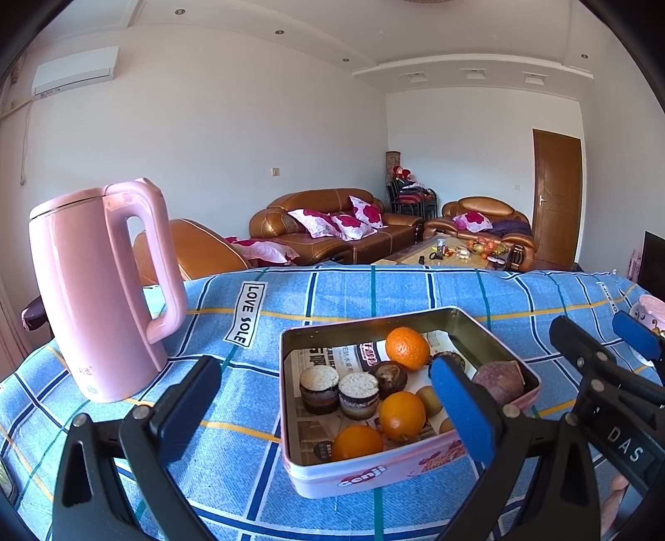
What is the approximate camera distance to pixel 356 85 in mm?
3048

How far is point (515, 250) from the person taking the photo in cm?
235.8

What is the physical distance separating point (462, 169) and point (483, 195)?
534 millimetres

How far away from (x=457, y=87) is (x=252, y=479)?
484.4cm

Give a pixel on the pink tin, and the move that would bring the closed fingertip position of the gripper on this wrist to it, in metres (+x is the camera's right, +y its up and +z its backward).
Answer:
[399, 468], offset (0.046, -0.077, 0.010)

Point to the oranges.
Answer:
(401, 415)

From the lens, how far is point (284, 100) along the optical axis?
90.90 inches

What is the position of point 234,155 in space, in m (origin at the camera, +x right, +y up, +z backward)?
(-0.863, 1.228, -2.095)

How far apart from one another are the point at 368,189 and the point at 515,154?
8.225 feet

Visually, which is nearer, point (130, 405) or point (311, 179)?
point (130, 405)

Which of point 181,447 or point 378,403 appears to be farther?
point 378,403

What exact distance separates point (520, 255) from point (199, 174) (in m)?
3.492

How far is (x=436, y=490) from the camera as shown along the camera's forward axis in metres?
0.117

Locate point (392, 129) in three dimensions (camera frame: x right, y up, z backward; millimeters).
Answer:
(1199, 2764, -3820)

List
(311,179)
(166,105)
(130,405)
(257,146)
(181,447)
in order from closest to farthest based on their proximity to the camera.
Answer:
1. (181,447)
2. (130,405)
3. (166,105)
4. (257,146)
5. (311,179)

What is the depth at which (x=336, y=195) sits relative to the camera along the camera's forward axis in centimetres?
287.7

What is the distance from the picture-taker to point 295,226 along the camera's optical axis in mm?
2290

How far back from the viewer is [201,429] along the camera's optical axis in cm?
17.1

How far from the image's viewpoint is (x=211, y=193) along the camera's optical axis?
2.034m
